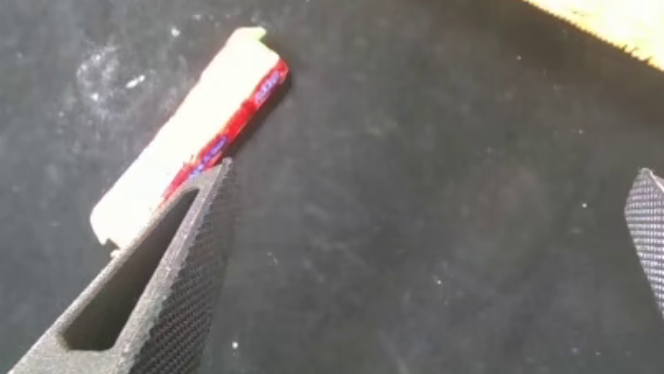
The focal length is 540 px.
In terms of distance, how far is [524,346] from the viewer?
0.23 m

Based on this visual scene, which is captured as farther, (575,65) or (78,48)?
(78,48)

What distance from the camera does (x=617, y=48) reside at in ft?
0.81

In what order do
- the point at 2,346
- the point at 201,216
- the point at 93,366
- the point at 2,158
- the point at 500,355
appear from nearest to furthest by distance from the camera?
the point at 93,366 → the point at 201,216 → the point at 500,355 → the point at 2,346 → the point at 2,158

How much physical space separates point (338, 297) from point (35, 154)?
0.20 meters

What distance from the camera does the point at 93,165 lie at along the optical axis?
0.32 meters

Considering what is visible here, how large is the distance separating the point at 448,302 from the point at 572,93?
11.6cm

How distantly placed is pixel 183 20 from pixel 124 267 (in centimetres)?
25.1

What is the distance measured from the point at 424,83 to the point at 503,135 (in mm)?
48

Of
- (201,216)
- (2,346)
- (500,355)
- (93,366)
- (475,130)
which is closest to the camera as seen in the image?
(93,366)

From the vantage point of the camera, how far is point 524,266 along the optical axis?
0.24m

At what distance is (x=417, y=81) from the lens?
27.1 cm

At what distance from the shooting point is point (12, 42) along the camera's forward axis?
35.0 cm

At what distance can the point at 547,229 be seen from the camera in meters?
0.24

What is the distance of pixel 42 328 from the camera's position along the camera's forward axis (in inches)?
11.98

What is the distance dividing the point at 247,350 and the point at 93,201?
123 millimetres

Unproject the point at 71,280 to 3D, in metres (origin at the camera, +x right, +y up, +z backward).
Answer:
(-0.140, -0.051, -0.305)

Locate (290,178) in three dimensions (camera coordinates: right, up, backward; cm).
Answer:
(-2.0, 0.4, -28.1)

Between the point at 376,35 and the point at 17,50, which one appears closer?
the point at 376,35

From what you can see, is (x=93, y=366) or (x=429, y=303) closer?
(x=93, y=366)

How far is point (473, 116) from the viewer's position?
0.26 m

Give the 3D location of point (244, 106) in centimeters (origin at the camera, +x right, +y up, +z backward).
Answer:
(-4.3, 4.0, -27.9)

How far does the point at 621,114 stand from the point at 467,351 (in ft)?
0.43
